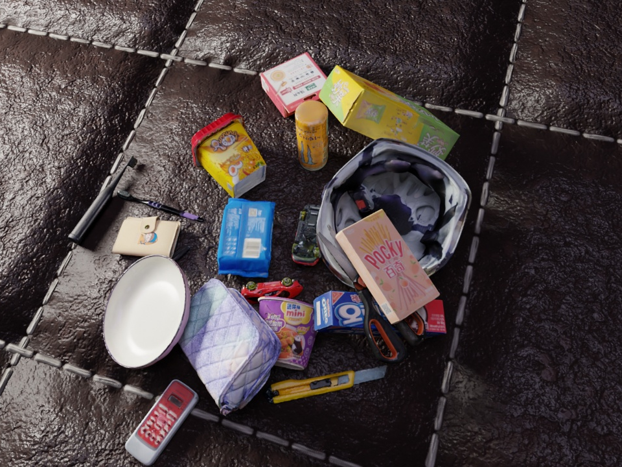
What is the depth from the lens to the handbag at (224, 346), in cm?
93.2
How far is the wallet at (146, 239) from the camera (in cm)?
111.3
